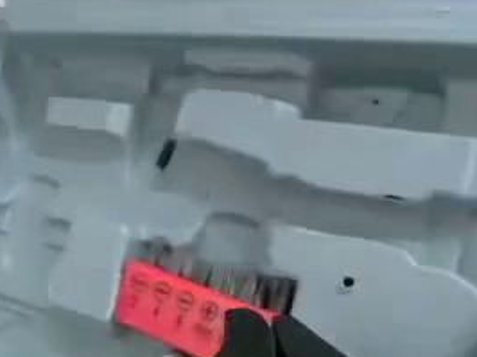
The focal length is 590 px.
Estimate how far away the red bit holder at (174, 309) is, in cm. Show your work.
Real span ≈ 1.7 cm
Edge pixels: (178, 348), (202, 288)
Apparent span = √((202 − 178)² + (348 − 288)²) = 65 px
Depth = focal length × real span ÷ apparent span = 590 × 1.7 ÷ 65 = 15.4 cm
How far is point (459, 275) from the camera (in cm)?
12.6
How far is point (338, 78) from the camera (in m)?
0.149
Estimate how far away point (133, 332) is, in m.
0.166
